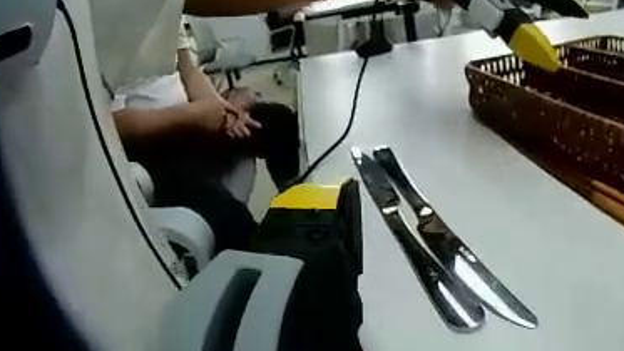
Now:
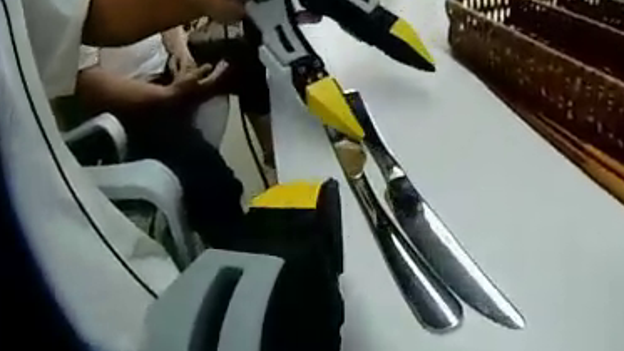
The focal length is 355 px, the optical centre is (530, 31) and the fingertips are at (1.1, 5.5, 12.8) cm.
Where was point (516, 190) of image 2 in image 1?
[531, 221]
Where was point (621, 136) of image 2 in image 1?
[623, 171]
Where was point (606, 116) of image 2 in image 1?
[609, 155]
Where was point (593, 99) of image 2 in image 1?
[596, 141]
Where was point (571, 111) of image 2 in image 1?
[580, 154]
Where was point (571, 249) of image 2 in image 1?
[579, 265]
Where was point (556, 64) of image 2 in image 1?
[563, 114]
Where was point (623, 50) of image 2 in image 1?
out of view
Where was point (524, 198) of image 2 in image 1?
[538, 226]
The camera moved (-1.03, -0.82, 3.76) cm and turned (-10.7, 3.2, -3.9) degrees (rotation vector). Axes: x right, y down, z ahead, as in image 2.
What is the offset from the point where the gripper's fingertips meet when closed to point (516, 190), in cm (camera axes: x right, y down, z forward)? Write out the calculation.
In image 1: (531, 221)
Lens distortion: too large to triangulate
Depth ~ 18.5 cm
Right of the camera ~ -0.8 cm
Down from the camera ~ 8.9 cm
Offset = (right, down, depth) - fingertips = (-0.8, 8.9, 18.5) - (1.1, 5.5, 12.8) = (-1.9, 3.4, 5.7) cm
If I closed now, would that point be between the fingertips? no
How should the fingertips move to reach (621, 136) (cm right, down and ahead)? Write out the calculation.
In image 1: (623, 171)
Lens distortion: too large to triangulate
Depth ~ 20.5 cm
Right of the camera ~ 5.5 cm
Down from the camera ~ 6.4 cm
Offset = (right, down, depth) - fingertips = (5.5, 6.4, 20.5) - (1.1, 5.5, 12.8) = (4.4, 0.9, 7.7) cm
If I closed now, would that point be between the fingertips? no
